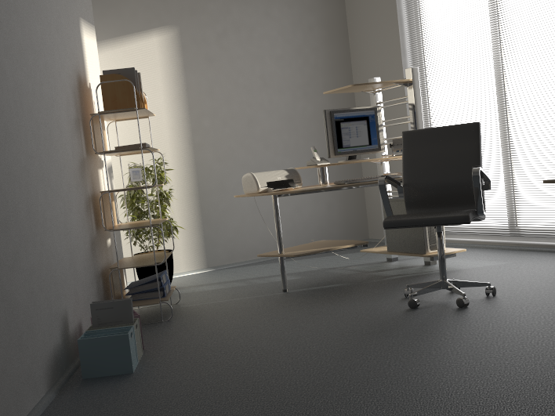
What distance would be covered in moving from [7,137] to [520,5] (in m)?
4.47

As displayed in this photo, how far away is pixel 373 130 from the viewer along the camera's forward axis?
5.58 metres

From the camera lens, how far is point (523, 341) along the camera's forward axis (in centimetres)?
318

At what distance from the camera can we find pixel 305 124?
23.6 feet

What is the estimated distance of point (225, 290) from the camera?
5.42 m

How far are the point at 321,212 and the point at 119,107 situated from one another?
127 inches

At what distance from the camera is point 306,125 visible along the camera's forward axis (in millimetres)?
7206

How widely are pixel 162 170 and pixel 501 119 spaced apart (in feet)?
9.95

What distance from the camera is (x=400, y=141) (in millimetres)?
5550

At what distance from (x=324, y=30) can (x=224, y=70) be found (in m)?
1.28

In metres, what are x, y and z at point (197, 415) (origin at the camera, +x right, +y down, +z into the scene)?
(-0.30, 0.79, 2.63)

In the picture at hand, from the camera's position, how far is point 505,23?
228 inches

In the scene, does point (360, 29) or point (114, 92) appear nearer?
point (114, 92)

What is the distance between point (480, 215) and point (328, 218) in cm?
336

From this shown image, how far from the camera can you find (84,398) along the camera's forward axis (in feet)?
9.80

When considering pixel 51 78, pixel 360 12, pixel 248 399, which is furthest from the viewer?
pixel 360 12

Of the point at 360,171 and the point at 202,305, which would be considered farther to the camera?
the point at 360,171

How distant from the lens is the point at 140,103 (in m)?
4.65

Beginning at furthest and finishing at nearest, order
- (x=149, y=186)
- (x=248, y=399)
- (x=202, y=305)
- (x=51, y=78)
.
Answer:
(x=202, y=305)
(x=149, y=186)
(x=51, y=78)
(x=248, y=399)

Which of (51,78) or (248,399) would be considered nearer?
(248,399)

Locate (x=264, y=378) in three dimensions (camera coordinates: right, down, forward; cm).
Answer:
(-6, 74, 301)

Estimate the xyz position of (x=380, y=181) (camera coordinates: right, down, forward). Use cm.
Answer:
(61, -16, 415)

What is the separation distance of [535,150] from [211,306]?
115 inches
